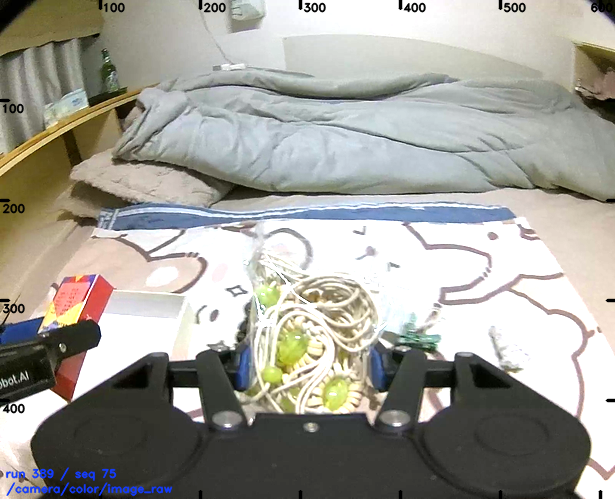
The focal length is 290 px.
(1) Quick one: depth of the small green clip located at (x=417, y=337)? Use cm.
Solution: The small green clip located at (x=417, y=337) appears at a camera distance of 31.9cm.
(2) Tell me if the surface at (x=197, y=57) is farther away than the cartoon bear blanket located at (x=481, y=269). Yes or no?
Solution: Yes
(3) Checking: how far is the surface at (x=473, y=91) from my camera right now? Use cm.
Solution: The camera's distance to the surface at (x=473, y=91) comes out to 73.0cm.
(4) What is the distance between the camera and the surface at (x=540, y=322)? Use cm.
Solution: The camera depth at the surface at (x=540, y=322) is 31.6cm.
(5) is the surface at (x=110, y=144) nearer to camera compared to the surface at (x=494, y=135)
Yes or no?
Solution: No
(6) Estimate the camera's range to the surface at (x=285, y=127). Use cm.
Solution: The surface at (x=285, y=127) lies at roughly 66.6cm from the camera.
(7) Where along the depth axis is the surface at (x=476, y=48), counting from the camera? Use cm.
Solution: Relative to the camera, the surface at (x=476, y=48) sits at a depth of 77.1cm.
